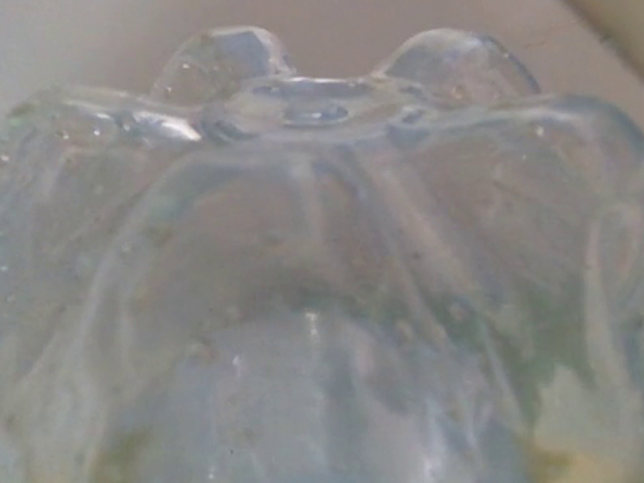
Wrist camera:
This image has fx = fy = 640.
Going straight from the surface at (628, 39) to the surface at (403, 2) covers 28.4 centimeters.
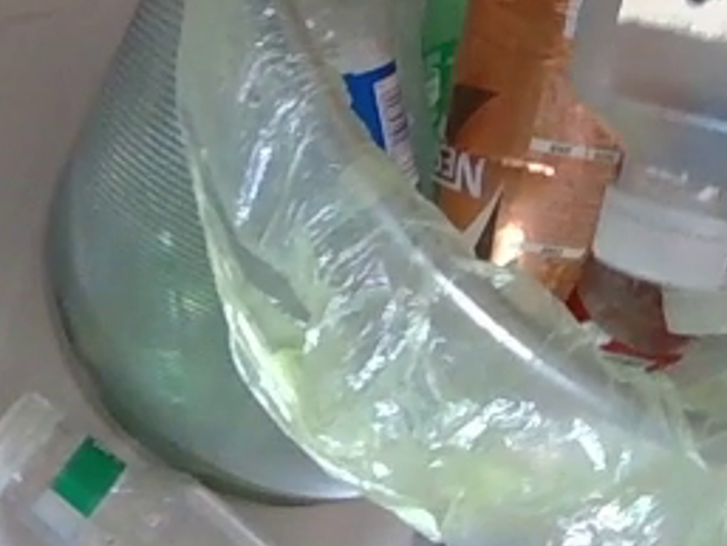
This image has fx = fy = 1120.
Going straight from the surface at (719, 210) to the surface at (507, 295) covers 6.9 centimeters.
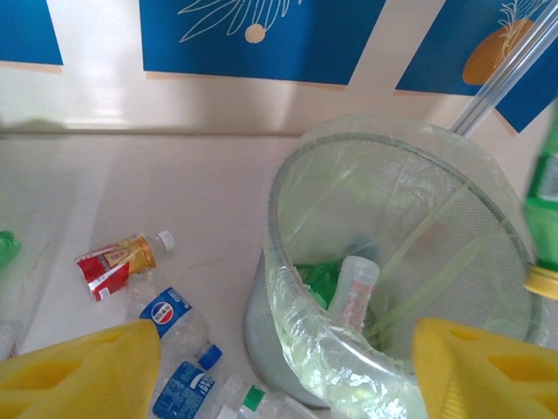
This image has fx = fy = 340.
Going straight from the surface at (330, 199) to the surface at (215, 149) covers 34.5 centimeters.
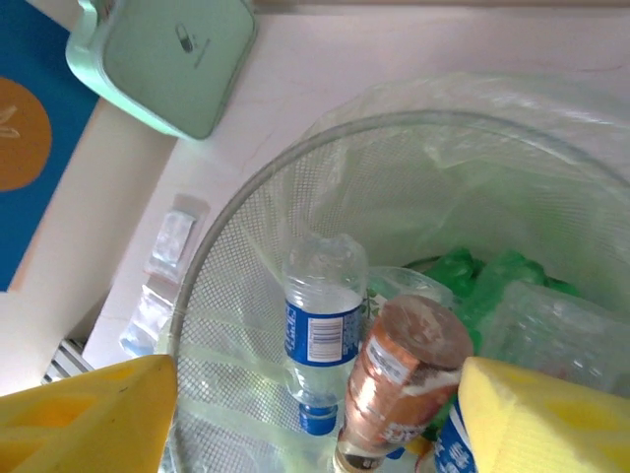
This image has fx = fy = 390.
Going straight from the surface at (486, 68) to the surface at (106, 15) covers 48.7 centimeters.
